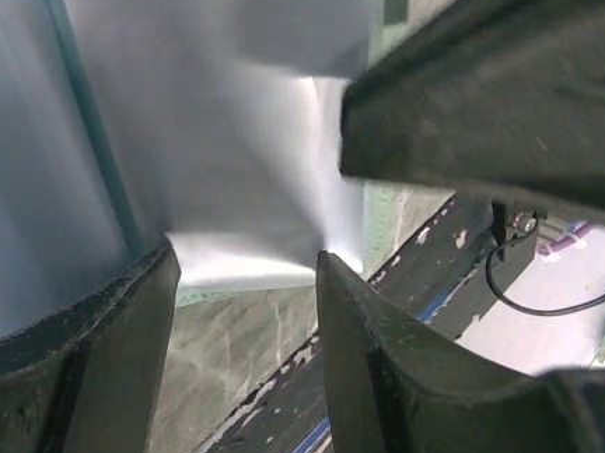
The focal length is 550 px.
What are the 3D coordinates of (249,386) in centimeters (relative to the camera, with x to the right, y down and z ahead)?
(-2.1, 6.4, 22.1)

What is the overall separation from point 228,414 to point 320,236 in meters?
0.104

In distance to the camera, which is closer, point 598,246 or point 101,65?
point 101,65

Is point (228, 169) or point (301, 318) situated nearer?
point (228, 169)

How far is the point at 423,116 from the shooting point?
85 mm

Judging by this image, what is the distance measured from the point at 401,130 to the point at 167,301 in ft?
0.271

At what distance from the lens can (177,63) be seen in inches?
4.85

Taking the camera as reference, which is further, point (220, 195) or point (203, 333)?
point (203, 333)

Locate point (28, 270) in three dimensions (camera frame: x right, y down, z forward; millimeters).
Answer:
(-63, 10, 123)

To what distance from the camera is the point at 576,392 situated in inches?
1.42

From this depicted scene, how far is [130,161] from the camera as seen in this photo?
133 millimetres

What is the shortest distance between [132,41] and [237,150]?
1.43 inches

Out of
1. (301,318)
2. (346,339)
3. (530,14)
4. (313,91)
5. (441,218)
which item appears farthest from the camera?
(441,218)

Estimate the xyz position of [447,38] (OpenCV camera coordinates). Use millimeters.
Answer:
(22, -29, 85)

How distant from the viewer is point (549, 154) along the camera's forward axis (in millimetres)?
89

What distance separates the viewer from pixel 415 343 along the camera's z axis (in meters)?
0.089

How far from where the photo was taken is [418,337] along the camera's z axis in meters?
0.092

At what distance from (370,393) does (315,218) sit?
0.069 meters

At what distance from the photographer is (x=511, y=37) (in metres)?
0.076

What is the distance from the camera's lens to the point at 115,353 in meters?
0.099

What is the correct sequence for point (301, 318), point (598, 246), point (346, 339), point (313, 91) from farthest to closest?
point (598, 246) > point (301, 318) > point (313, 91) > point (346, 339)

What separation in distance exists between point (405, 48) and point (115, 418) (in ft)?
0.272

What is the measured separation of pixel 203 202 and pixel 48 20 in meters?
0.058
